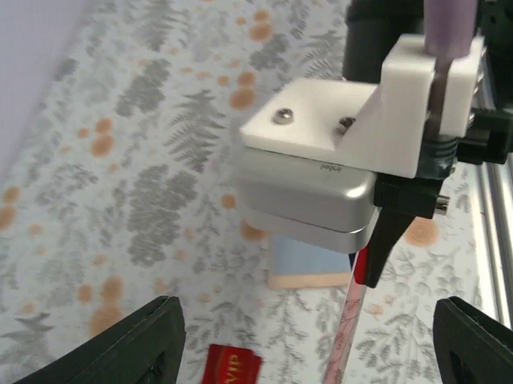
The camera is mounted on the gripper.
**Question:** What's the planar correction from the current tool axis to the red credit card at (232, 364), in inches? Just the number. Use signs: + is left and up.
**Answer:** 3.3, -10.4

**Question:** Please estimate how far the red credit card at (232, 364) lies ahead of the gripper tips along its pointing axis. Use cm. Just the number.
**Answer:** 19.2

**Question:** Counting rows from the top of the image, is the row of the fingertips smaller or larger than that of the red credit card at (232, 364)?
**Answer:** smaller

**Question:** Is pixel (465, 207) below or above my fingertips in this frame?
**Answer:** above

